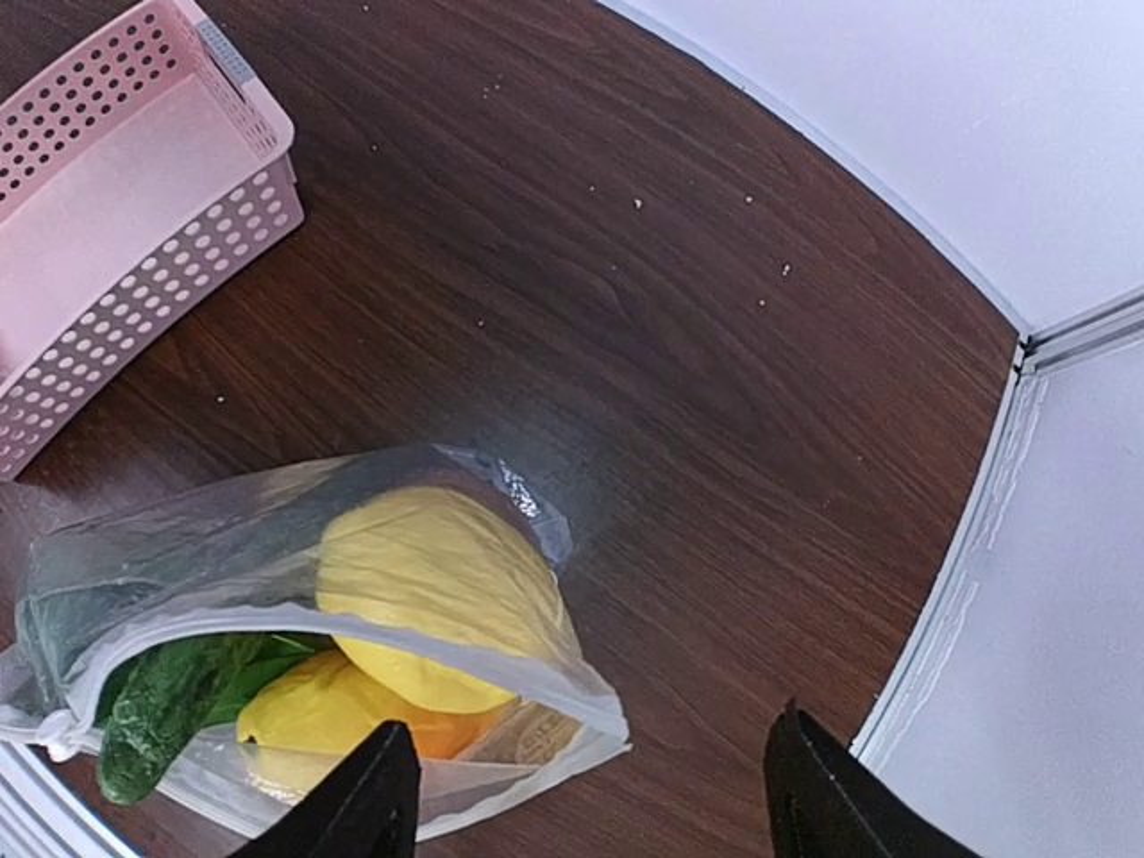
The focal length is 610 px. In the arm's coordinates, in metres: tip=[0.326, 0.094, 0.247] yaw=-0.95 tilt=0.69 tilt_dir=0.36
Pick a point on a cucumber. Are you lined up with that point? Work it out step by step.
Cucumber: pixel (172, 689)
Spot straight below the gripper: (502, 630)
Offset right in the image: about -0.095 m
Offset up in the image: about -0.002 m
Image right, in the arm's axes = (cos(yaw), sin(yaw)) = (cos(-0.95), sin(-0.95)) = (0.582, -0.813)
Image up, in the arm's axes = (-sin(yaw), cos(yaw)) = (0.813, 0.582)
Move = offset right * image right + offset up * image up = -0.095 * (0.582, -0.813) + (-0.002) * (0.813, 0.582) = (-0.057, 0.076) m
Target = tip + move = (0.326, 0.094) + (-0.057, 0.076) = (0.269, 0.170) m
Length of the move = sqrt((-0.057)^2 + 0.076^2) = 0.095 m
Lined up (within 0.02 m)? 0.095 >= 0.02, so no
